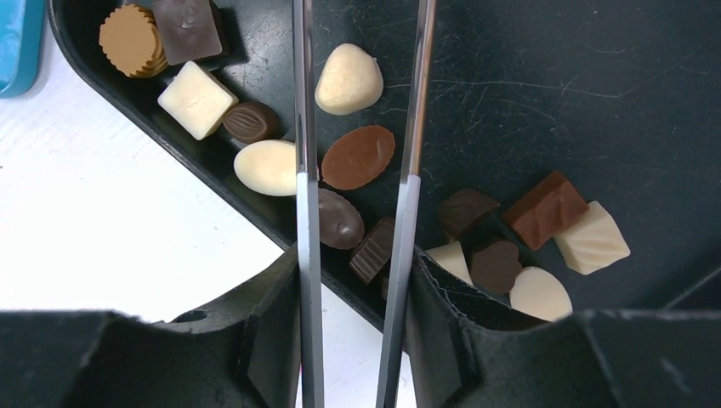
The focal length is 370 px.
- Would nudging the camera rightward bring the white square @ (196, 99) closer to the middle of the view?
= no
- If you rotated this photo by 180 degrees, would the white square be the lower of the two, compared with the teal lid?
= no
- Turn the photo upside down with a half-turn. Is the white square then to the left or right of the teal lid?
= left
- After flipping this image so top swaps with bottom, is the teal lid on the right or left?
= left
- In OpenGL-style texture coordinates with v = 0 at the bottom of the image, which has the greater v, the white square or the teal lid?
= the teal lid
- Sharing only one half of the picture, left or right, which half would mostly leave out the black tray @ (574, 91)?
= left
